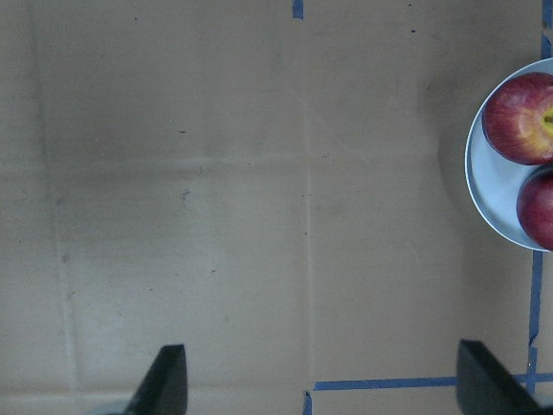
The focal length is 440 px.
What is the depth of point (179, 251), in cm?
44.5
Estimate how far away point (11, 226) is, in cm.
44.0
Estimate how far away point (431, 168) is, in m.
0.44
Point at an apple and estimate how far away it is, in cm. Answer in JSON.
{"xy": [534, 117], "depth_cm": 36.1}
